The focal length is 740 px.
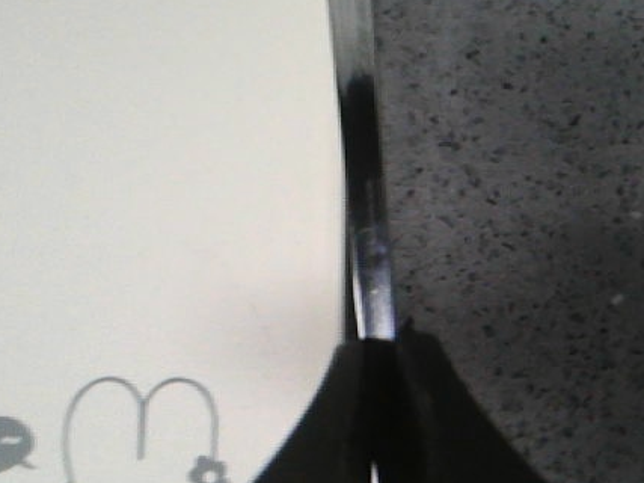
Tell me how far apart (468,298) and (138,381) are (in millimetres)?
101

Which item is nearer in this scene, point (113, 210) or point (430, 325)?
point (430, 325)

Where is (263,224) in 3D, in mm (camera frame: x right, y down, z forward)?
(-18, -5, 225)

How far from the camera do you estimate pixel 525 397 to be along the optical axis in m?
0.207

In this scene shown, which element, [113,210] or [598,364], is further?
[113,210]

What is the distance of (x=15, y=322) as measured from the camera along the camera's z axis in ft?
0.788

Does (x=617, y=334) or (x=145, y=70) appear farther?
(x=145, y=70)

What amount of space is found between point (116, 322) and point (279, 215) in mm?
59

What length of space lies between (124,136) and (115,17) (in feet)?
0.128

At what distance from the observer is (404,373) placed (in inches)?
4.00

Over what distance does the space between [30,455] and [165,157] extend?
0.097 m

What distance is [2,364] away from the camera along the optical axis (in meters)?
0.240

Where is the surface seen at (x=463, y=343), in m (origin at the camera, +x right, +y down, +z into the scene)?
(0.040, 0.029, 0.211)

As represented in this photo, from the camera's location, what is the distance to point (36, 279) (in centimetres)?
24.0

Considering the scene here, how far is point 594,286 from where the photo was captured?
20.5 cm

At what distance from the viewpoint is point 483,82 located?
0.215m

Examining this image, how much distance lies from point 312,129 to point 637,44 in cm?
9.8

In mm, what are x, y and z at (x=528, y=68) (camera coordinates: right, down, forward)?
(61, -51, 213)

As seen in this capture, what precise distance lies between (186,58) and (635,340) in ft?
0.517

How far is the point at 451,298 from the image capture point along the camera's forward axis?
21.3cm

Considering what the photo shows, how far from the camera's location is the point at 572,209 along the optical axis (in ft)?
0.680
